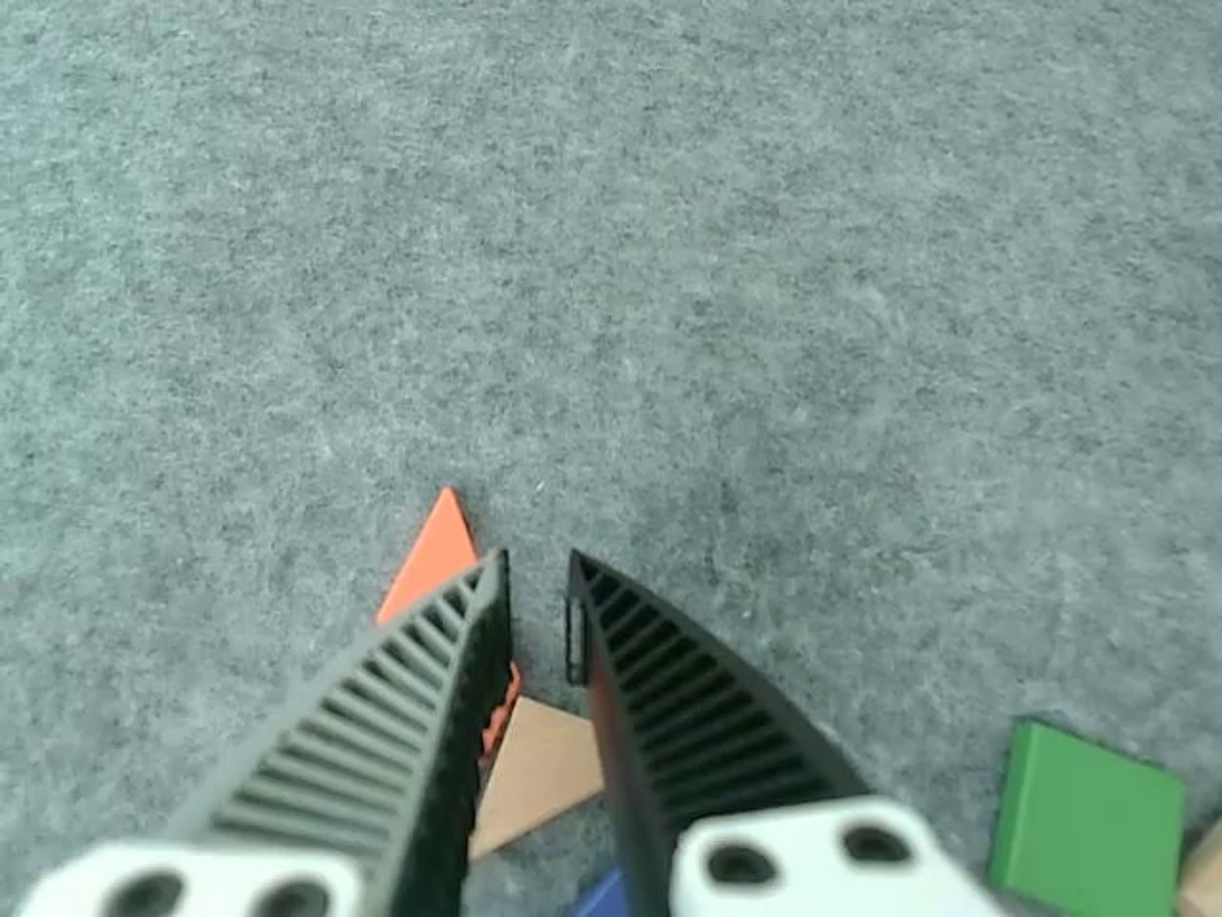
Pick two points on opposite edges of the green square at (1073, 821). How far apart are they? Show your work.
True size: about 3.8 cm
Opposite edges: (996, 808), (1181, 841)
Size in pixels = sqrt((1181 - 996)^2 + (841 - 808)^2) = 188 px
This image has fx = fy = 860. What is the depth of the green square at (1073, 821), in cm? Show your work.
Distance from the camera = focal length * true size / size in pixels = 860 * 3.8 / 188 = 17.4 cm
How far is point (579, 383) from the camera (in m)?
0.222
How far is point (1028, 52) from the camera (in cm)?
28.6
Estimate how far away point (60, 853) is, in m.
0.170
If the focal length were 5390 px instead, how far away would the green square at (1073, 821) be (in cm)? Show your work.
Distance from the camera = focal length * true size / size in pixels = 5390 * 3.8 / 188 = 108.9 cm
